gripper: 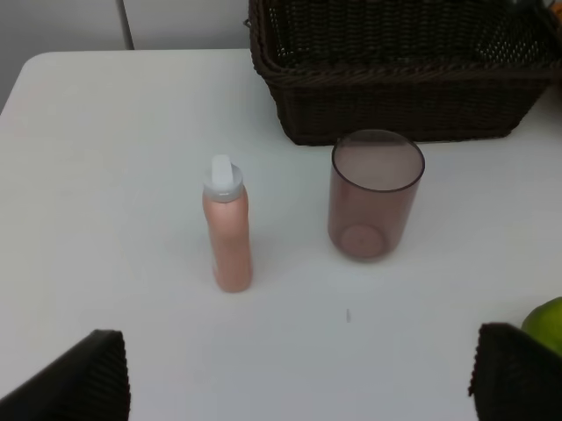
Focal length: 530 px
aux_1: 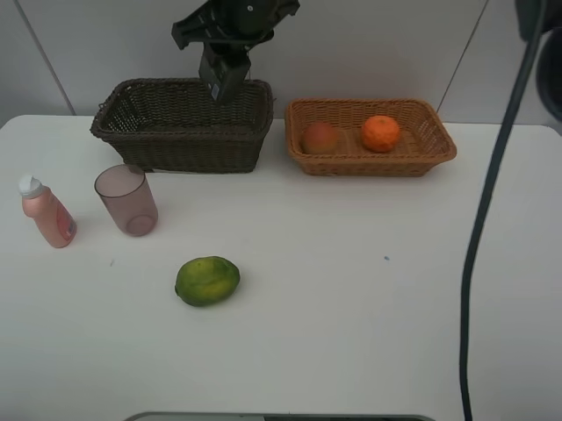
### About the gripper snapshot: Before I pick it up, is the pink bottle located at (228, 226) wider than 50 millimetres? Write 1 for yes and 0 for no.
0

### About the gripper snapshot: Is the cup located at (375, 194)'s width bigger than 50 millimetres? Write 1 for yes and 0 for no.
1

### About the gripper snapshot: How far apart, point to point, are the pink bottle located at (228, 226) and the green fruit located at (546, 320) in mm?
226

